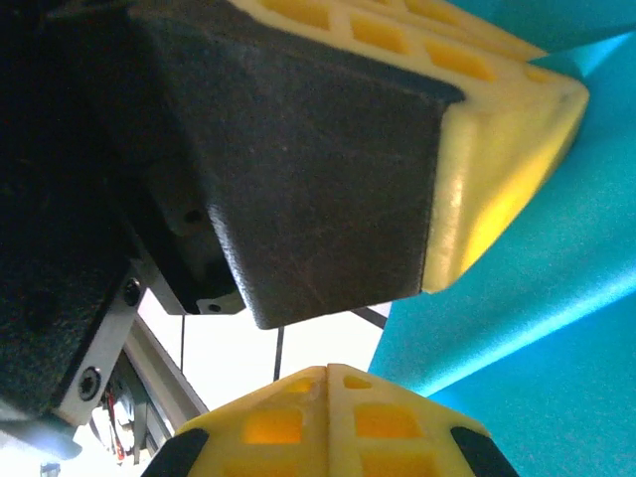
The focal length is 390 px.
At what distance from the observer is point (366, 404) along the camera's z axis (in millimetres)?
71

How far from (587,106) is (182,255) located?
0.265ft

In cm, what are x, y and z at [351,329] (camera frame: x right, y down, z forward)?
(1.1, 2.7, 12.4)

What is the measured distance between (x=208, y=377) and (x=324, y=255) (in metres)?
0.178

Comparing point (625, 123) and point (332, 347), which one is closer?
point (625, 123)

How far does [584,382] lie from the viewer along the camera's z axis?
0.244 feet

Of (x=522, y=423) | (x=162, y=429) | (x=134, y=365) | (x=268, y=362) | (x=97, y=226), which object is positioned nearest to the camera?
(x=97, y=226)

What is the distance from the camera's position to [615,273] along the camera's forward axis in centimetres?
6.6

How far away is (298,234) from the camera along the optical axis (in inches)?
2.29

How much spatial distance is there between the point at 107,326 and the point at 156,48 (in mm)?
50

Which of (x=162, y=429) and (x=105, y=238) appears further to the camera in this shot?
(x=162, y=429)

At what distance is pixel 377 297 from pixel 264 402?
0.029 m

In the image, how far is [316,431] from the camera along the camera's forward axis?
0.063 meters

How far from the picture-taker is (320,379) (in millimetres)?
82

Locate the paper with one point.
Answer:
[537, 328]

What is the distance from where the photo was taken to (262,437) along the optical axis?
0.073 metres

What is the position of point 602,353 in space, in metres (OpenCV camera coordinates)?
(0.052, 0.020, 0.071)

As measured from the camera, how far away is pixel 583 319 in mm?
73
